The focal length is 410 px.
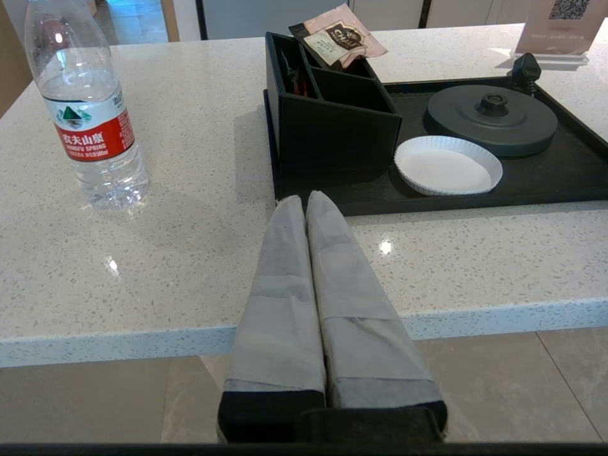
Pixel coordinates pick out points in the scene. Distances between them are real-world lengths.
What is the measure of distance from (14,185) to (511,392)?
130.0 cm

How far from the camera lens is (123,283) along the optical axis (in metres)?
0.33

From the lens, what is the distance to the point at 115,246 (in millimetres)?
361

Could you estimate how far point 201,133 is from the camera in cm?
50.4

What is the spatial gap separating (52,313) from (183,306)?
0.10 metres

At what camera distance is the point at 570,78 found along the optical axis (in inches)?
24.35

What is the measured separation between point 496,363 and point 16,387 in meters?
1.24

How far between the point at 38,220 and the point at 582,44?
77.5cm

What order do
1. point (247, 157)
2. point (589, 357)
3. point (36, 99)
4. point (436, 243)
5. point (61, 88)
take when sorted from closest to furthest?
point (61, 88), point (436, 243), point (247, 157), point (36, 99), point (589, 357)

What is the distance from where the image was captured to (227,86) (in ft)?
2.00

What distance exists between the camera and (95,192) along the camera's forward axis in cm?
37.4

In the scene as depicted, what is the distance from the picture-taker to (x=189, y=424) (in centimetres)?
107.8

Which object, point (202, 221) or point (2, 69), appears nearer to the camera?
point (202, 221)

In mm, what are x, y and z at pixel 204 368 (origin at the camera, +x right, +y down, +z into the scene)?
(-295, 417, 1191)

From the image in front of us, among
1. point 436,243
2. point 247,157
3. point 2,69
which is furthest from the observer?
point 2,69

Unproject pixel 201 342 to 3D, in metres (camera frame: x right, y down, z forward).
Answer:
(-0.079, 0.088, 0.311)

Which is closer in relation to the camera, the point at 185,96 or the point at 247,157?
the point at 247,157

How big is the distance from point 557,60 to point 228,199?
0.57 m

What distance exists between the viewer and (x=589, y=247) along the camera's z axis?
1.245 ft

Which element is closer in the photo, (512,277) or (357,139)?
(512,277)

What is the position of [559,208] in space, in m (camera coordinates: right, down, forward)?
(0.244, -0.019, 0.418)

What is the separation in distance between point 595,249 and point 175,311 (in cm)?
36.0

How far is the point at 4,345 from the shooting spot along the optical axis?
29.2cm
